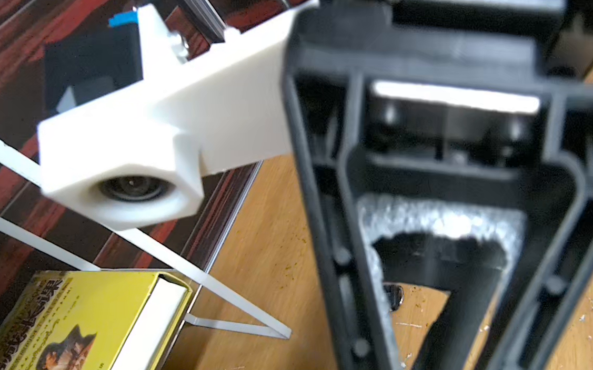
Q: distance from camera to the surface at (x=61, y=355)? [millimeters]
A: 332 mm
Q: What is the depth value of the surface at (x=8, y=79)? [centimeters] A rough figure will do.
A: 52 cm
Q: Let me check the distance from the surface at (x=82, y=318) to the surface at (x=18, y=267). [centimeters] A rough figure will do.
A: 20 cm
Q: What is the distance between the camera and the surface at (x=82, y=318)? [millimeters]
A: 347 mm
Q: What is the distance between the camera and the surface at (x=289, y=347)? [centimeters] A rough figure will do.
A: 44 cm
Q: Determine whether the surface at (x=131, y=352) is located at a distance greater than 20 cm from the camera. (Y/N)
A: Y
